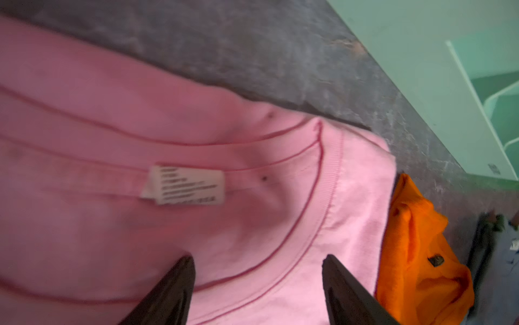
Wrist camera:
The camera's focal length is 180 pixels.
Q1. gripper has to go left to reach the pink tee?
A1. yes

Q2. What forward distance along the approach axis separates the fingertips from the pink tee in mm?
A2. 13 millimeters

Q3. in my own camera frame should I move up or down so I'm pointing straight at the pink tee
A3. up

